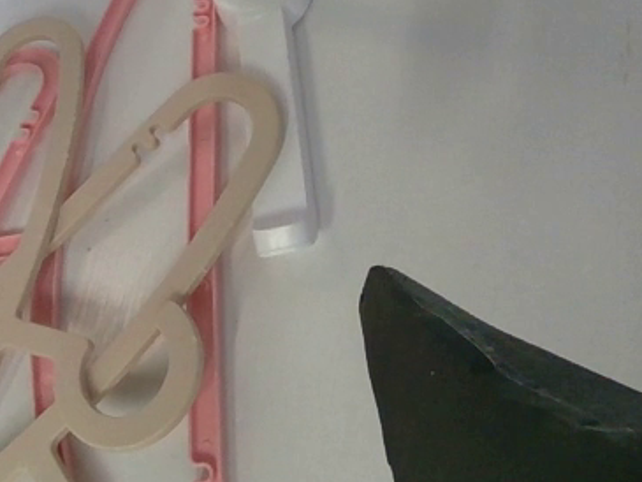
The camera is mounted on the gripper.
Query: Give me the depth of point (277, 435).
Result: 35.1 cm, roughly.
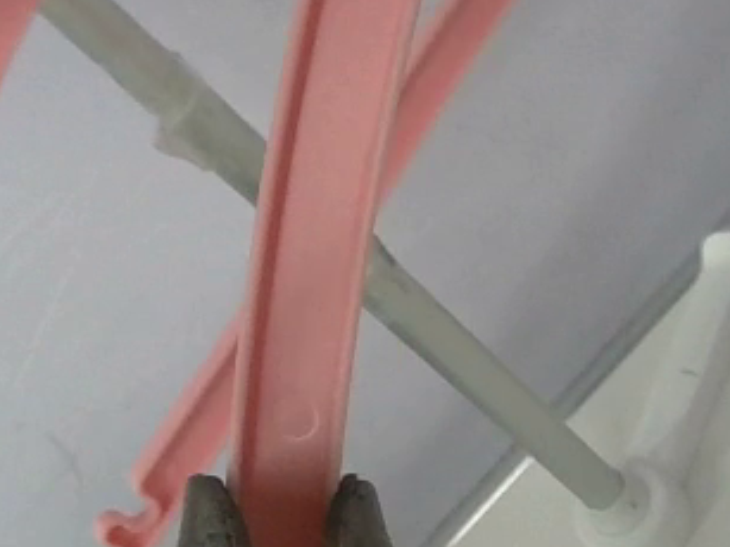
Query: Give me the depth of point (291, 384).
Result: 12.3 cm, roughly.
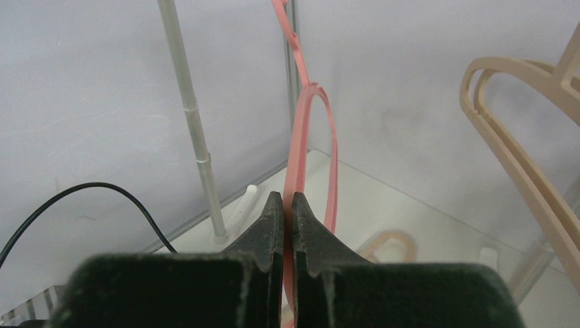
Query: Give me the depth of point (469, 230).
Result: 66.2 cm, roughly.
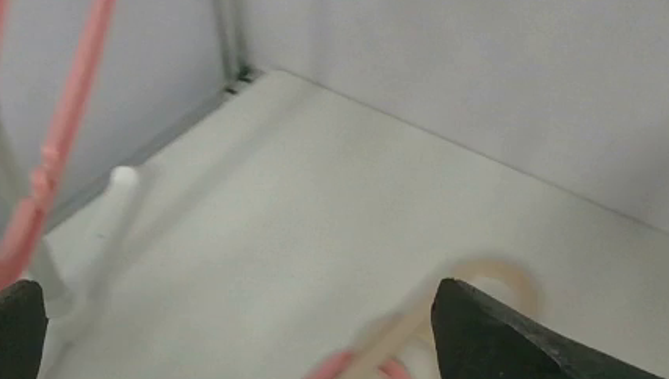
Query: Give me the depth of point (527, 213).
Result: 68.8 cm, roughly.
